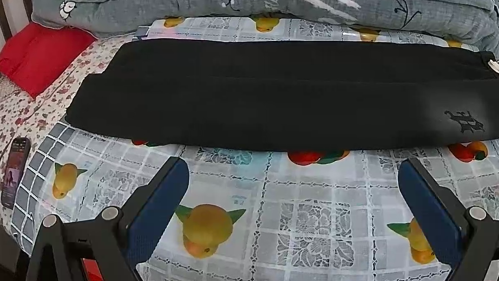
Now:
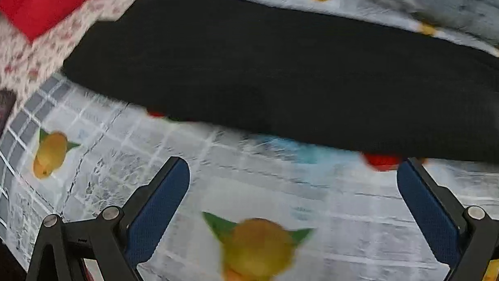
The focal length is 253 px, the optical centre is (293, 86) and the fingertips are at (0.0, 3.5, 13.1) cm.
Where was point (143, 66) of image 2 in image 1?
[126, 108]
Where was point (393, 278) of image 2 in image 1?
[311, 247]
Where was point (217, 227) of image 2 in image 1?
[180, 213]
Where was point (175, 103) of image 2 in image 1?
[156, 130]
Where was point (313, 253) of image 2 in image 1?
[246, 227]
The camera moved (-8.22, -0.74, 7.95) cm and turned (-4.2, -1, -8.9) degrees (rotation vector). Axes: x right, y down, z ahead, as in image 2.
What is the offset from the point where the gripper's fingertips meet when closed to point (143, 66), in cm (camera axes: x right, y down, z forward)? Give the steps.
In image 1: (126, 108)
Lens distortion: too large to triangulate
Depth by eye ≈ 26.3 cm
Right of the camera ≈ -18.0 cm
Down from the camera ≈ -2.4 cm
Offset = (right, down, depth) − fingertips = (-18.0, -2.4, 26.3) − (0.0, 3.5, 13.1) = (-18.0, -5.9, 13.2) cm
Between the fingers? no
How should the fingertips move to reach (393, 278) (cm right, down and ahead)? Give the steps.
In image 1: (311, 247)
Lens distortion: too large to triangulate
Depth by eye ≈ 14.9 cm
Right of the camera ≈ 8.1 cm
Down from the camera ≈ 15.6 cm
Offset = (right, down, depth) − fingertips = (8.1, 15.6, 14.9) − (0.0, 3.5, 13.1) = (8.1, 12.1, 1.8) cm
Between the fingers? no
